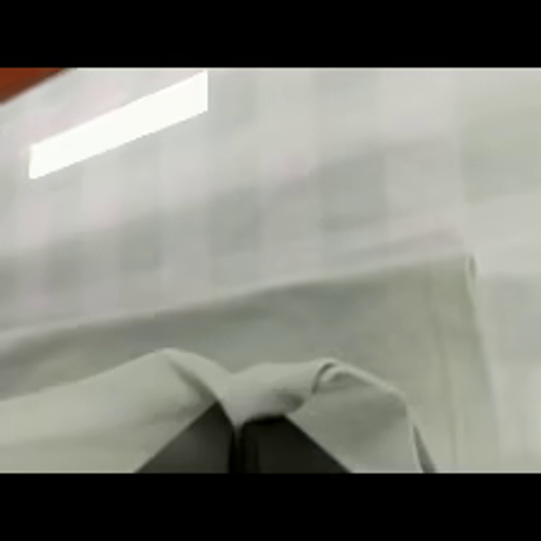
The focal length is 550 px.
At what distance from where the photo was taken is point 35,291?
1.481 feet

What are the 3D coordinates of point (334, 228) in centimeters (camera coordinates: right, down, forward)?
(5.7, -4.2, 31.9)

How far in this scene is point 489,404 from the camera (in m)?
0.265

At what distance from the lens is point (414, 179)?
298 mm

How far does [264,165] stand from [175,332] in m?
0.123

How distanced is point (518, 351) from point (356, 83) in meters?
0.174

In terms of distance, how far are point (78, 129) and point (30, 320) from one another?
0.159 m

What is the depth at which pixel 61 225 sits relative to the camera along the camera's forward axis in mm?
444

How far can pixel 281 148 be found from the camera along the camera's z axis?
345mm

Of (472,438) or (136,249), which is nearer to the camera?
(472,438)

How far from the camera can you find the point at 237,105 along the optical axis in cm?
36.7

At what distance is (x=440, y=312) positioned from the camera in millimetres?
281

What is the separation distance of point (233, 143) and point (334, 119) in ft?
0.233

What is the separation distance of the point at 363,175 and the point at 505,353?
0.123 metres

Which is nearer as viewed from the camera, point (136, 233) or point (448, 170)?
point (448, 170)

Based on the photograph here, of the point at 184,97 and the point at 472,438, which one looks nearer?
the point at 472,438

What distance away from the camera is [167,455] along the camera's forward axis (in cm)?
13.9

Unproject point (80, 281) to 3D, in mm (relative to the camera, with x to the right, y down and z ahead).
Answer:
(-118, -15, 425)

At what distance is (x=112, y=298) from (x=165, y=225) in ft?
0.222

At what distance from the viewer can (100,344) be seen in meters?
0.405

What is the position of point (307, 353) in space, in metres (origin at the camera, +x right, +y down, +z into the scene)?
(0.042, 0.030, 0.316)
